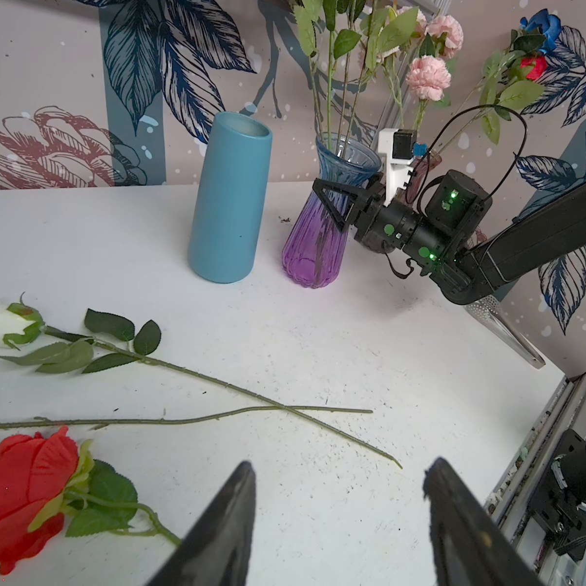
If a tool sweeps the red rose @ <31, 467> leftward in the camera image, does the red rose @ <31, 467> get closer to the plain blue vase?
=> no
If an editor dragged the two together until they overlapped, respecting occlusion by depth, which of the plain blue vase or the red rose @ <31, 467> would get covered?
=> the plain blue vase
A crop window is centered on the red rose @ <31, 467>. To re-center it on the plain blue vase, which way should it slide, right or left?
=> right
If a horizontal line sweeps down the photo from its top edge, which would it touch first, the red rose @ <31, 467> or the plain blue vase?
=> the plain blue vase
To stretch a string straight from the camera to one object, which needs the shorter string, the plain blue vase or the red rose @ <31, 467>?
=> the red rose
